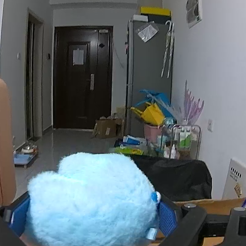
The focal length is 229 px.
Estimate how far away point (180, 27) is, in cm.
222.8
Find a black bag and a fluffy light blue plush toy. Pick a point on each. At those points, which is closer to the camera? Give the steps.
Black bag: pixel (174, 179), depth ≈ 98.1 cm
Fluffy light blue plush toy: pixel (92, 203), depth ≈ 11.5 cm
Depths: 11.5 < 98.1
Closer: fluffy light blue plush toy
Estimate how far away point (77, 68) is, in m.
4.470
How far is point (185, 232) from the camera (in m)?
0.077
